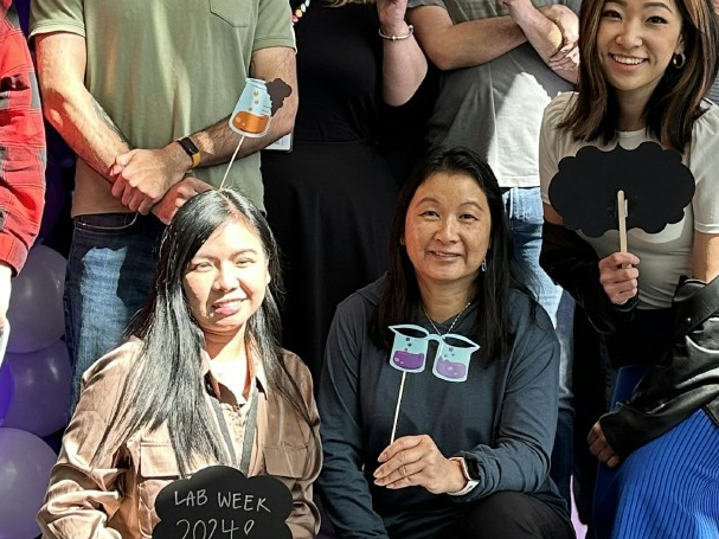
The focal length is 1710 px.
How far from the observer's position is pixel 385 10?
3.33m

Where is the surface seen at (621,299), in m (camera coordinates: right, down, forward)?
(0.44, 0.05, 2.85)

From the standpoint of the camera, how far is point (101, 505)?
108 inches

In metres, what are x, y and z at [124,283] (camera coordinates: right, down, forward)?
(-0.44, 0.03, 3.24)

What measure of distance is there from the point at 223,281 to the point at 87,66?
708 mm

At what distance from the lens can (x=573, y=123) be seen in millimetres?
2949

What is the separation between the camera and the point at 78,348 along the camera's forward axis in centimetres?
323

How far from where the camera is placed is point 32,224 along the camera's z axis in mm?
3042

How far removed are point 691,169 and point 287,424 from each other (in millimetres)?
790

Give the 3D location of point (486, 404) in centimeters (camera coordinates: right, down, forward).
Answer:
(21, 23, 289)

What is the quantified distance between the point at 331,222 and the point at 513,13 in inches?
21.3

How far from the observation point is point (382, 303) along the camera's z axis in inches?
115

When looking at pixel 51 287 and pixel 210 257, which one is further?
pixel 51 287

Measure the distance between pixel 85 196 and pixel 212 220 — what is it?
55 centimetres

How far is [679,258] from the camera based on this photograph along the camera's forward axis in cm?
289

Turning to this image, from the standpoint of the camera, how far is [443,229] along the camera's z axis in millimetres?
2821

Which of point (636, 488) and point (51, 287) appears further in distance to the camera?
point (51, 287)

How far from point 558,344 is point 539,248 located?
1.47 feet

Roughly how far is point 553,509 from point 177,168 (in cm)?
92

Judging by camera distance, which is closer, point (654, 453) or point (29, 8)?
point (654, 453)

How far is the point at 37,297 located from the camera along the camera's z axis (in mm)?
3508
